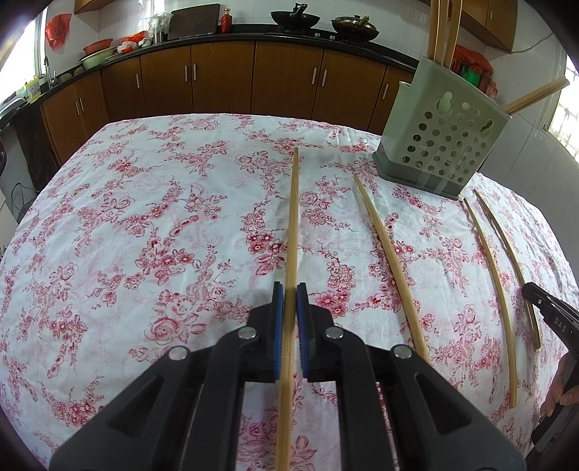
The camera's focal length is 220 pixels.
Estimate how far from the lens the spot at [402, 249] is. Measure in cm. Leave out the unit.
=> 15.3
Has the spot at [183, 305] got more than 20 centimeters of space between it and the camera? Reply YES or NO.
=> NO
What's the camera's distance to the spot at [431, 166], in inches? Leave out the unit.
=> 7.5
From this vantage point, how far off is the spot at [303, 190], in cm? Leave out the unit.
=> 18.0
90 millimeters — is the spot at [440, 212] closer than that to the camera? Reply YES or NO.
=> NO
